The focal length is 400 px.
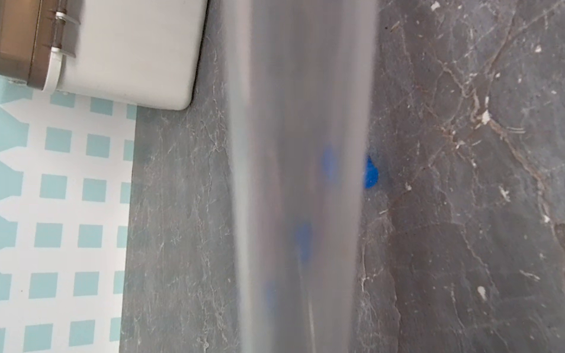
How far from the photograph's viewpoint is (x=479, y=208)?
17.3 cm

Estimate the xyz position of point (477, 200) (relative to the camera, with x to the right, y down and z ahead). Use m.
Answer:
(0.087, 0.010, 0.174)

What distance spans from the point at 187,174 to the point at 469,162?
0.300 meters

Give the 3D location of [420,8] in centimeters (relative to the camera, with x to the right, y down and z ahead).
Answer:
(7.3, -8.3, 20.9)

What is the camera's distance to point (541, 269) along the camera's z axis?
0.152 meters

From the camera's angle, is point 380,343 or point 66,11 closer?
point 380,343

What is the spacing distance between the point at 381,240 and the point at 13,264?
19.47 inches

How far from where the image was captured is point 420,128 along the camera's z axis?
20.2 centimetres

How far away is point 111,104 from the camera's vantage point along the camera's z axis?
1.983ft

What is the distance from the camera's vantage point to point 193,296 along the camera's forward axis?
1.241 feet

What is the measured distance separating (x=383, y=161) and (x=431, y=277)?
0.062 metres

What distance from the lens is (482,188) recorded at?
17.3cm

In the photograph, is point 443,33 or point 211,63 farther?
point 211,63

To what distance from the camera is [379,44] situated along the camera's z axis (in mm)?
230

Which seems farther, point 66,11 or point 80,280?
point 80,280

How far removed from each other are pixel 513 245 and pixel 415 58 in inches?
3.96

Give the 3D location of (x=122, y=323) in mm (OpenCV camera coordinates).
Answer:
(-209, 181, 526)

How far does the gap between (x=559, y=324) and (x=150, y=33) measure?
0.370 metres

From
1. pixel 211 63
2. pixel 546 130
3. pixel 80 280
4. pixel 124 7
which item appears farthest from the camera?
pixel 80 280

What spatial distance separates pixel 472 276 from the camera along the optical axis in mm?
173

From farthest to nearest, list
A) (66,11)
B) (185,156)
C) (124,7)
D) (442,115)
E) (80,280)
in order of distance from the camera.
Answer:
(80,280) → (185,156) → (124,7) → (66,11) → (442,115)

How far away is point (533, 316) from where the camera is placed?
0.500 feet

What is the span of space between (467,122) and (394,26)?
72 millimetres
